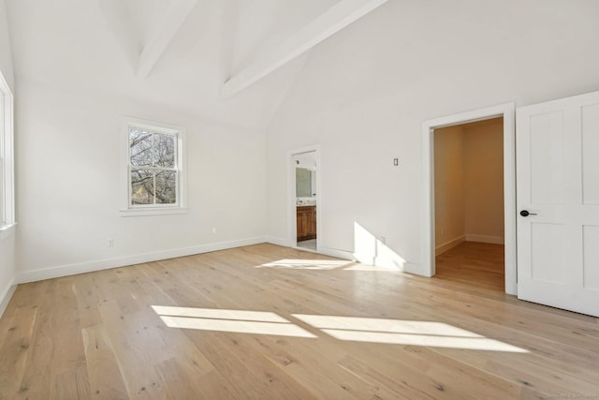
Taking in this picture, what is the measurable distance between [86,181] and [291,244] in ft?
12.2

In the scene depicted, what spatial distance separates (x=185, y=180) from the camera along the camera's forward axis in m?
4.84

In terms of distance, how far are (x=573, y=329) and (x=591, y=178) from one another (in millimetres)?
1331

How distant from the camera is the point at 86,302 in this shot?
2729 millimetres

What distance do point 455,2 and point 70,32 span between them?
4764 mm

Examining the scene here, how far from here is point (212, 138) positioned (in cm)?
527

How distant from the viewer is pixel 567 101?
2.38 m

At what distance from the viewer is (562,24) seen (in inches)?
97.2

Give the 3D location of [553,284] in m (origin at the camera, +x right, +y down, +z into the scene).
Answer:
(2.50, 0.83, 2.49)

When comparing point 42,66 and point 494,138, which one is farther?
point 494,138

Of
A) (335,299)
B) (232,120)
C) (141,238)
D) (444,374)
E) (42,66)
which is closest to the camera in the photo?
(444,374)

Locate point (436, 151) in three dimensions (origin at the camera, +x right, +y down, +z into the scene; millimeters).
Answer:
(2629, -933, 4844)

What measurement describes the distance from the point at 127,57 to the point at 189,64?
85 cm

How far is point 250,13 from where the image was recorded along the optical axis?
3.90m

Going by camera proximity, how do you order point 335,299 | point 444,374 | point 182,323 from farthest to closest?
1. point 335,299
2. point 182,323
3. point 444,374

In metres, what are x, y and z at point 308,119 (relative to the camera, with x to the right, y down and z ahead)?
(0.18, -1.62, 5.09)

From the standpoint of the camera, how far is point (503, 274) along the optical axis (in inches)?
137

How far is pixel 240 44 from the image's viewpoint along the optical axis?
4262mm

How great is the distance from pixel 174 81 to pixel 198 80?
40 centimetres

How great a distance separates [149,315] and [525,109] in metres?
4.29

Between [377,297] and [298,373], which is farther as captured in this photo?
[377,297]

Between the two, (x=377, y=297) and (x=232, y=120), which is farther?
(x=232, y=120)

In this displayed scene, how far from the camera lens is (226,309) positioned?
2541mm
